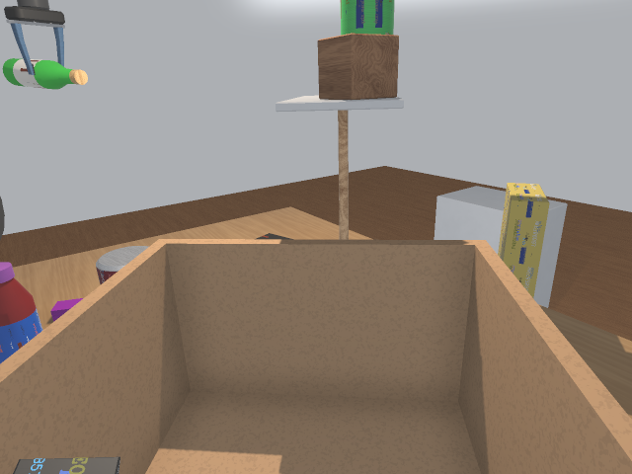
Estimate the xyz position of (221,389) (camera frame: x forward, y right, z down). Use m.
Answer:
(0.436, -0.099, 0.160)

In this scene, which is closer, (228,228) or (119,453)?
(119,453)

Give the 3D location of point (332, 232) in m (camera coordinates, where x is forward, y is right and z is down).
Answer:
(0.901, 0.035, -0.010)

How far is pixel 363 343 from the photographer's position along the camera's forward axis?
15.73 inches

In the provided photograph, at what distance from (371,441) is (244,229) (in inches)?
25.14

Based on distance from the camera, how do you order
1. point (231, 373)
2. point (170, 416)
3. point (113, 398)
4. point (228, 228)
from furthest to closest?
point (228, 228)
point (231, 373)
point (170, 416)
point (113, 398)

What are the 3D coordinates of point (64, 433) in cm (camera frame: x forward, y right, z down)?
(25.0, -15.2, 11.8)

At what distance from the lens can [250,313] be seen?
1.312 feet

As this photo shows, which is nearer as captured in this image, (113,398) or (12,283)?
(113,398)

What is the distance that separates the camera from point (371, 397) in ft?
1.381

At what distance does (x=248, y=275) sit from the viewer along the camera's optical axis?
1.265ft

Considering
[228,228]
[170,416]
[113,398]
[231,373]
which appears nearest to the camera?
[113,398]

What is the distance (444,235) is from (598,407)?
6.998ft

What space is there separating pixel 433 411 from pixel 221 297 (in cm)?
23.2

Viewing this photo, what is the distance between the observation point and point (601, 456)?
0.171m

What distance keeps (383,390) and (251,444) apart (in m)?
0.138

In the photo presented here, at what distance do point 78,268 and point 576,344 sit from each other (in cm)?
79.8

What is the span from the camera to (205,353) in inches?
16.58

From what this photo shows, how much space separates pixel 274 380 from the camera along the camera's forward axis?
425 mm

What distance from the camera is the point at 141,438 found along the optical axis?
340mm

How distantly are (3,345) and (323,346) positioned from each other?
13.08 inches

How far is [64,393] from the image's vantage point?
0.250 m

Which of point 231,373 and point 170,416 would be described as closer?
point 170,416
